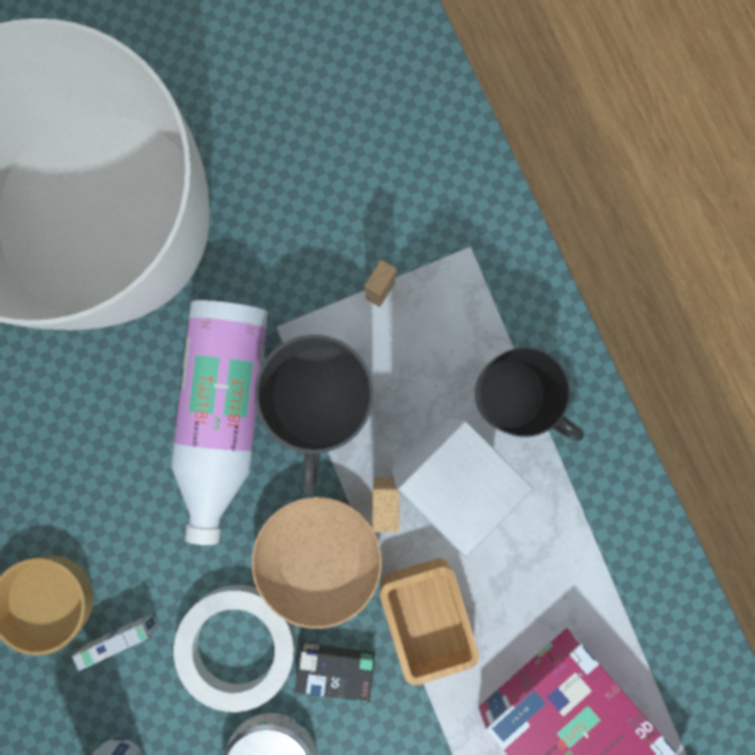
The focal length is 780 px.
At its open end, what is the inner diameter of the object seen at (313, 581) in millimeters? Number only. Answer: 113
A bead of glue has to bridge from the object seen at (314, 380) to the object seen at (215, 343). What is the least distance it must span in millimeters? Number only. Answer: 6
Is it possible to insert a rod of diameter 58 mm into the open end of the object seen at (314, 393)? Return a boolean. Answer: true
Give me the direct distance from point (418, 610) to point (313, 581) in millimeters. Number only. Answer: 102
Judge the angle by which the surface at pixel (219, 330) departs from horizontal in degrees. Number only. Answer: 0
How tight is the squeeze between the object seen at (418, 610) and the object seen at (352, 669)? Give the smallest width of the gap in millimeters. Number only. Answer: 22
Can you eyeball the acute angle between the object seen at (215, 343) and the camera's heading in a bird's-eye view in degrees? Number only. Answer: 6
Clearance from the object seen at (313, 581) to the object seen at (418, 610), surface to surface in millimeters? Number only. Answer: 4
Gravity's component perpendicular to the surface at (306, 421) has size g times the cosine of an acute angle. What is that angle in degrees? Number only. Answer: 0
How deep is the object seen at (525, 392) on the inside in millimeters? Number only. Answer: 76
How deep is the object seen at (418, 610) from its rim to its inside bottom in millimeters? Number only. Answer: 36
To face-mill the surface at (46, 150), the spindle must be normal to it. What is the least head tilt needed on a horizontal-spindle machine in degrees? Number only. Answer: 90
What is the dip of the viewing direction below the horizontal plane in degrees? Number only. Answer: 88
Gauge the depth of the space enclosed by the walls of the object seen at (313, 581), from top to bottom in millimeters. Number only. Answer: 33
